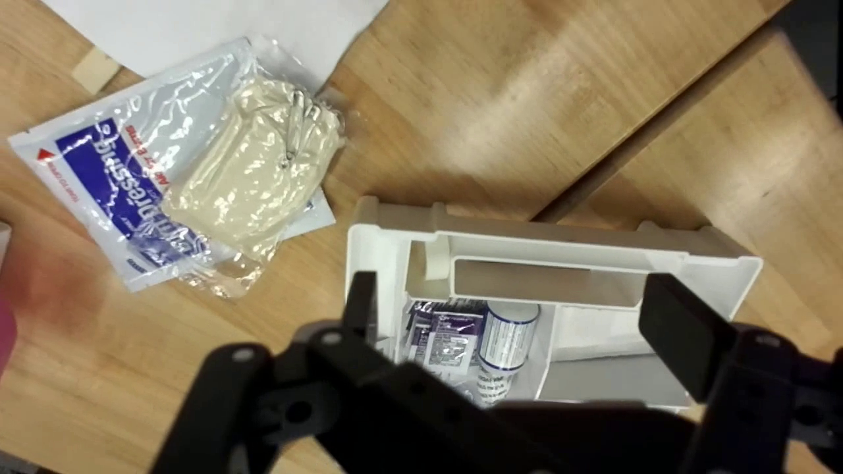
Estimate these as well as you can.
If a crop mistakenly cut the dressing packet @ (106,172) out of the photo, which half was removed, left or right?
left
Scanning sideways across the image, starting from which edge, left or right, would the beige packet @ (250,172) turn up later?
right
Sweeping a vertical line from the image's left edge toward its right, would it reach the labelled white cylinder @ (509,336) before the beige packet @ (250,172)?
no
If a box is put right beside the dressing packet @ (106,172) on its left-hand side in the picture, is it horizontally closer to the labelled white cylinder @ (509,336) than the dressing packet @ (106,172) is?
no
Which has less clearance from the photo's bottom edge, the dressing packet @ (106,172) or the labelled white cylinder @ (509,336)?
the labelled white cylinder
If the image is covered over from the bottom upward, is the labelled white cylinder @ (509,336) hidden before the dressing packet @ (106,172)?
yes
